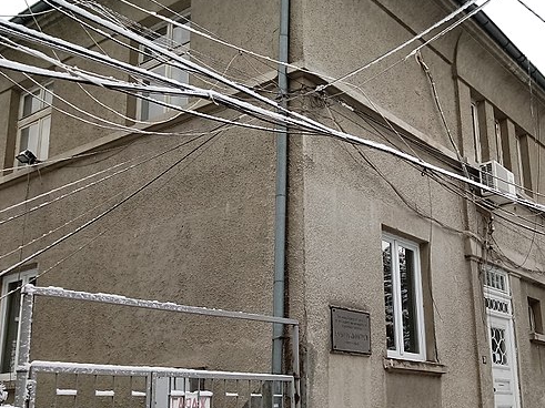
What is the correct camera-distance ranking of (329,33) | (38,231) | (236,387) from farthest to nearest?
(38,231) > (329,33) > (236,387)

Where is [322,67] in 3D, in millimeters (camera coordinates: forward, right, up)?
(8116, 577, 1571)

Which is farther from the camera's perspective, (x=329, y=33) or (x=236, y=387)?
(x=329, y=33)

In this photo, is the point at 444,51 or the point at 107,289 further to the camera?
the point at 444,51

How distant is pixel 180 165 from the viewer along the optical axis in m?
8.63

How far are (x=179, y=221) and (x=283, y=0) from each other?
2.81 m

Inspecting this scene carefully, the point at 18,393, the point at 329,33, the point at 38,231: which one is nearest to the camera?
the point at 18,393

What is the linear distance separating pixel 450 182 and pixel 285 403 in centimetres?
490

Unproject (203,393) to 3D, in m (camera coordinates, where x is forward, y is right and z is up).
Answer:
(5.98, -0.58, -1.61)

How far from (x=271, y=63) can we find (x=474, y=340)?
186 inches

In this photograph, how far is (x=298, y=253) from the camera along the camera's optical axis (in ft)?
23.2

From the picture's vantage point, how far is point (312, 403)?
6629mm

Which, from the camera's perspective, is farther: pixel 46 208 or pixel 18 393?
pixel 46 208

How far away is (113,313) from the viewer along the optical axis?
8.73 meters

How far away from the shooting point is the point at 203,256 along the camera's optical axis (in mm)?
7898

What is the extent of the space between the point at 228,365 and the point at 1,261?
507 centimetres

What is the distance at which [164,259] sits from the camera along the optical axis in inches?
327

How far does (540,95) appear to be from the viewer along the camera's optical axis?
13424mm

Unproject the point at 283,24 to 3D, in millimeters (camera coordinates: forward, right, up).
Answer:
(7968, 129, 2006)

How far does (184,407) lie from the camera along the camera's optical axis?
19.0 feet

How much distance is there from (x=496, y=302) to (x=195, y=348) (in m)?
5.35

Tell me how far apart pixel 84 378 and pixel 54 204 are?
9.08 ft

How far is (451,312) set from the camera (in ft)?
30.4
